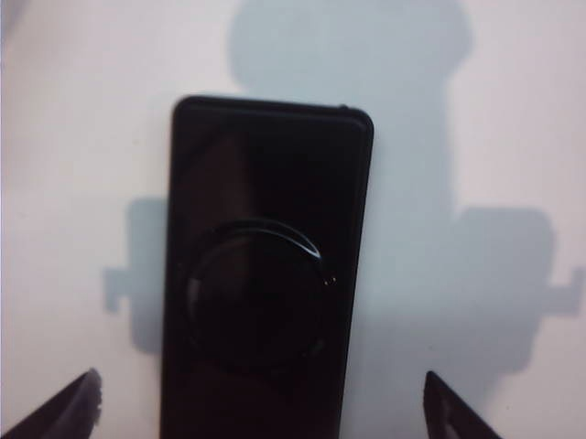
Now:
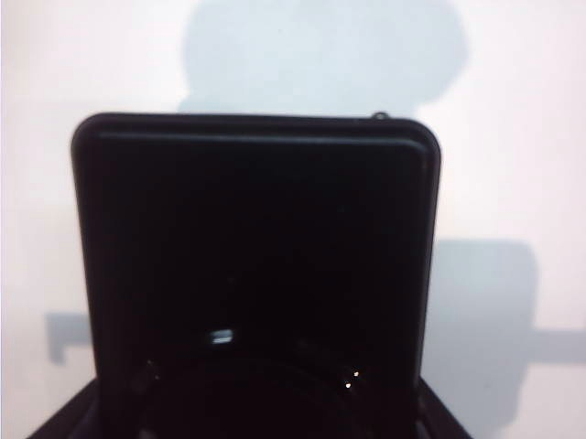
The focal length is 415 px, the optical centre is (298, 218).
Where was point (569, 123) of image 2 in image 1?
[514, 127]
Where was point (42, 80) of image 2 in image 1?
[72, 72]
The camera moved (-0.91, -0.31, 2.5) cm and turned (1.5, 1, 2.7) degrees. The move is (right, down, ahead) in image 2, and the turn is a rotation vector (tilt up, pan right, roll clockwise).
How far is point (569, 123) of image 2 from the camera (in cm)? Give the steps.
Match in image 1: (514, 127)
Lens distortion: small
Corrected for the turn = (514, 127) rotated by (-1.5, -1, -2.7) degrees = (500, 129)
Disparity in x = 500 - 569 = -69 px
Pixels from centre = 500 - 298 = 202 px
Depth = (focal length * move right - pixels from centre * move ahead) / disparity = (415 * (-0.91) - 202 * 2.5) / (-69) = (-377.65 - 505) / (-69) = -882.65 / (-69) = 12.8 cm
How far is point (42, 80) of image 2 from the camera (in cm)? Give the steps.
Match in image 1: (72, 72)
Lens distortion: small
Corrected for the turn = (72, 72) rotated by (-1.5, -1, -2.7) degrees = (58, 94)
Disparity in x = 58 - 42 = 16 px
Pixels from centre = 58 - 298 = -240 px
Depth = (focal length * move right - pixels from centre * move ahead) / disparity = (415 * (-0.91) - (-240) * 2.5) / 16 = (-377.65 - (-600)) / 16 = 222.35 / 16 = 13.9 cm
